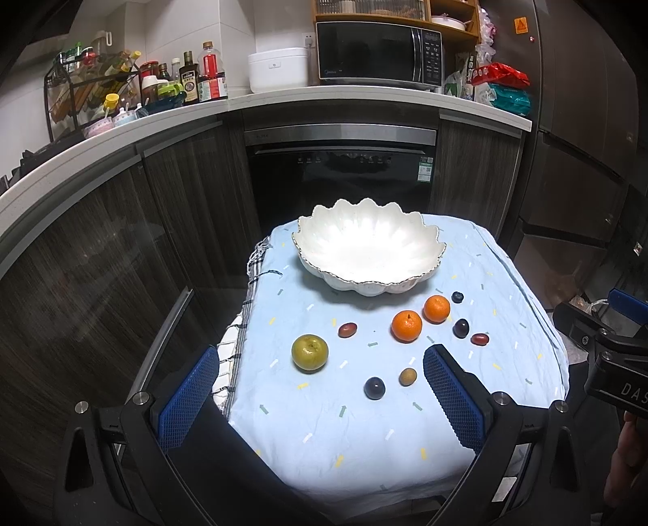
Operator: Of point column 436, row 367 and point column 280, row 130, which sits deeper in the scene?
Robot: Point column 280, row 130
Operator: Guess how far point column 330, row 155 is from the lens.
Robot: 68.2 cm
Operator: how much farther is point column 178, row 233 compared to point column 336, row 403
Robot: 19.7 cm
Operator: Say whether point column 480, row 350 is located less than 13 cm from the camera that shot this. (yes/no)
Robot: No
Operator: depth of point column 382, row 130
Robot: 60.9 cm
